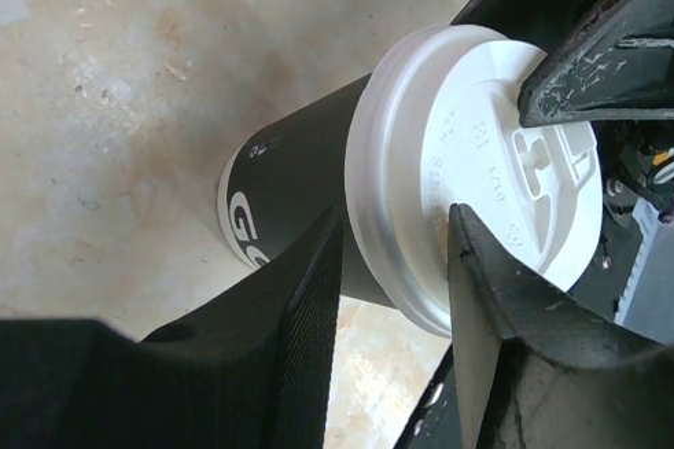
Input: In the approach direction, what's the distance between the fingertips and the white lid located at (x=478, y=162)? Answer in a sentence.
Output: Counting only the direction the gripper points, the white lid located at (x=478, y=162) is ahead of the jaw tips by 0.6 inches.
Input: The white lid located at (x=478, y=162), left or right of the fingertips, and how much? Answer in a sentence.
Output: The lateral shift required before the jaws line up with the white lid located at (x=478, y=162) is 0.9 inches to the right.
